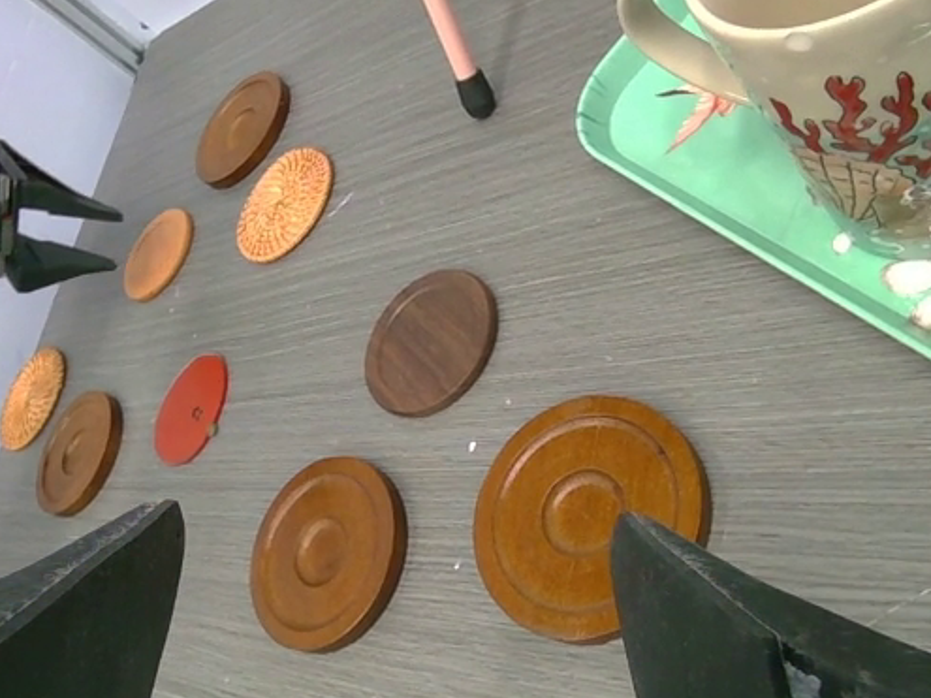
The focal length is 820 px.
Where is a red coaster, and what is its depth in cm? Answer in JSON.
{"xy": [192, 403], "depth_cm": 59.8}
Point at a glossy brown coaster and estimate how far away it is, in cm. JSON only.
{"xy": [597, 460], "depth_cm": 35.8}
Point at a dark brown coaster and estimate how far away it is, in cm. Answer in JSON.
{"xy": [431, 343], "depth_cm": 45.5}
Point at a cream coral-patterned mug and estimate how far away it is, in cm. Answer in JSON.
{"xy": [901, 78], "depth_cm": 21.8}
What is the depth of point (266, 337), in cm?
57.3
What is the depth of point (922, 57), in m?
0.21
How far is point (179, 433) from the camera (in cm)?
59.7
